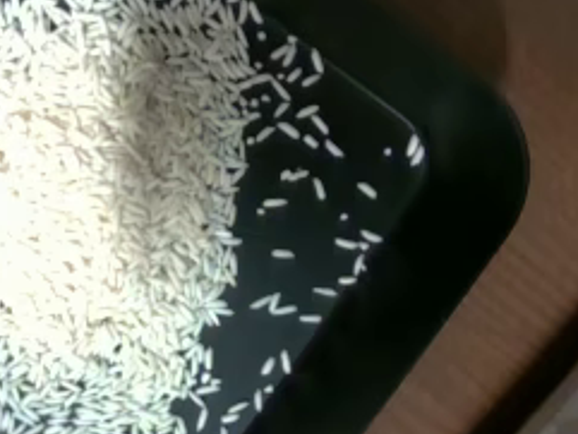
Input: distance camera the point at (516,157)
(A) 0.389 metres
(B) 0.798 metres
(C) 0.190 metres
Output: (C)
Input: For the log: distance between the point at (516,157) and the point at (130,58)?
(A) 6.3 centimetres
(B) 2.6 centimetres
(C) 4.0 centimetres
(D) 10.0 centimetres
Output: (D)
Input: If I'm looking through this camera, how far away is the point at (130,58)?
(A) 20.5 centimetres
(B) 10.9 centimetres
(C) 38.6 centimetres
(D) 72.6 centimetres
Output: (A)
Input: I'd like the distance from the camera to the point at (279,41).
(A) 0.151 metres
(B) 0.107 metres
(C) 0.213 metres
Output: (C)
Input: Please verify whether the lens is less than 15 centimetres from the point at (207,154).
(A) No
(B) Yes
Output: (A)
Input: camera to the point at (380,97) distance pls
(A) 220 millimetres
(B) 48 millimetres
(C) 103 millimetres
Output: (A)
